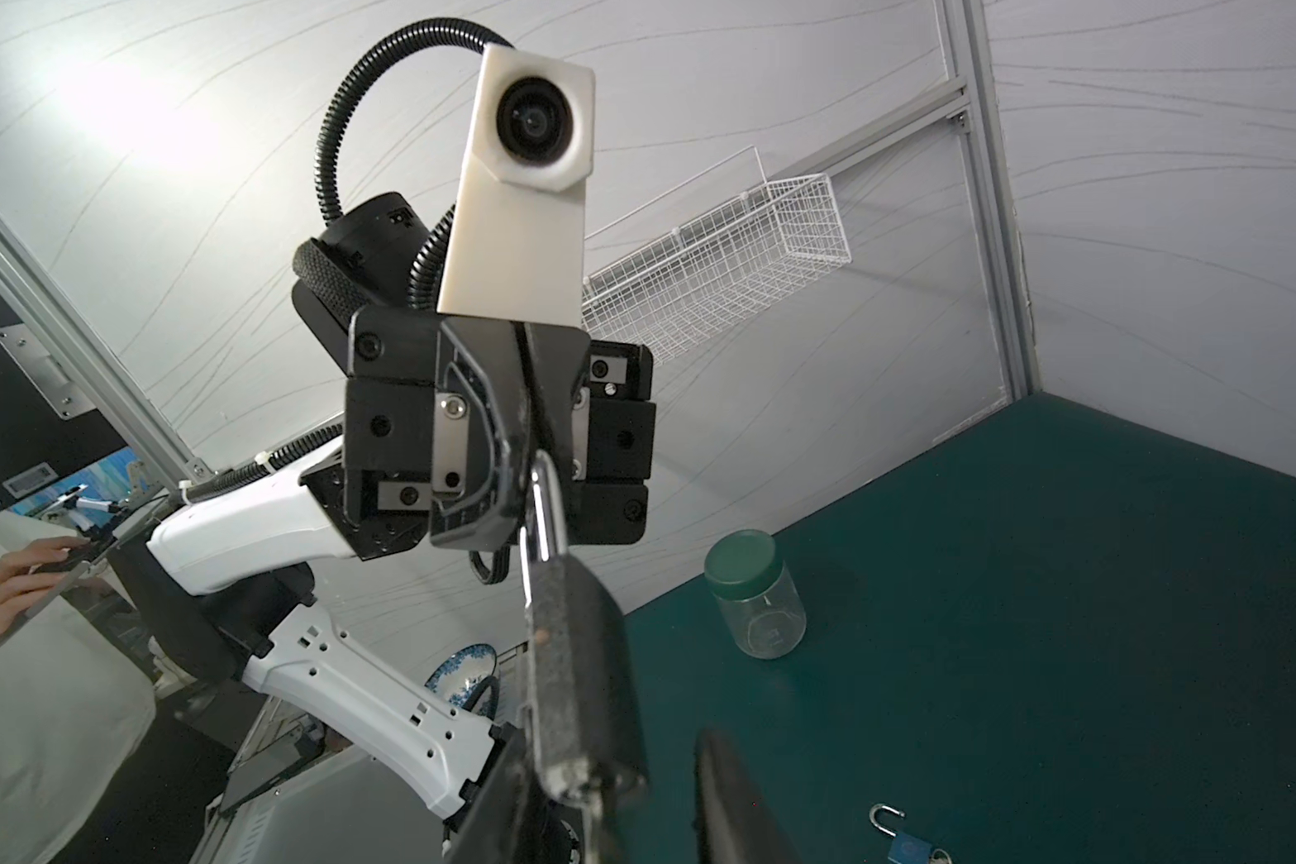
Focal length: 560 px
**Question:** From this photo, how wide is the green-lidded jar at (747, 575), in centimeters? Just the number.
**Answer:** 7.9

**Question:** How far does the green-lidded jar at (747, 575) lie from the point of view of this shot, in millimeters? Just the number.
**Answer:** 567

